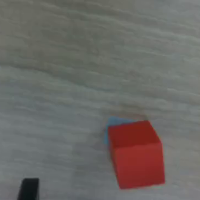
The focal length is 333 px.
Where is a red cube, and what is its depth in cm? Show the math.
Pixel: (135, 154)
Edges: (132, 121), (141, 187)
Span in pixels = √((141 − 132)² + (187 − 121)²) = 67 px
Physical span ≈ 3.7 cm
Depth = focal length × physical span ÷ span in pixels = 333 × 3.7 ÷ 67 = 18.4 cm
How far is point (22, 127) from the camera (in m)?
0.196
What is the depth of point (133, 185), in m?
0.176
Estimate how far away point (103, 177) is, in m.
0.207
